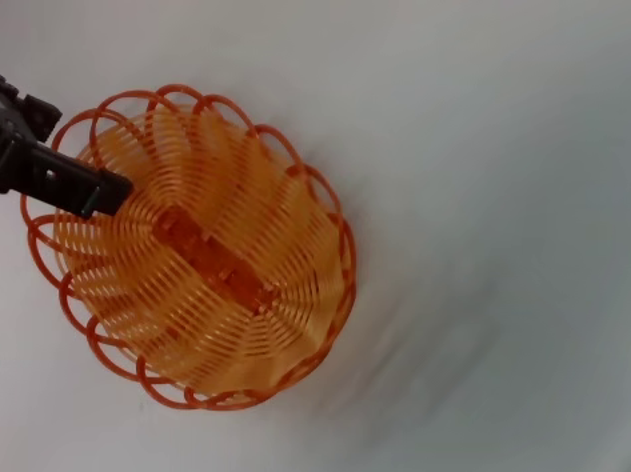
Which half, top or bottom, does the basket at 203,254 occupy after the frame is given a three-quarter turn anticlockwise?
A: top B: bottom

A

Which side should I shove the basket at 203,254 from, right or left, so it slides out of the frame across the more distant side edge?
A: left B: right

A

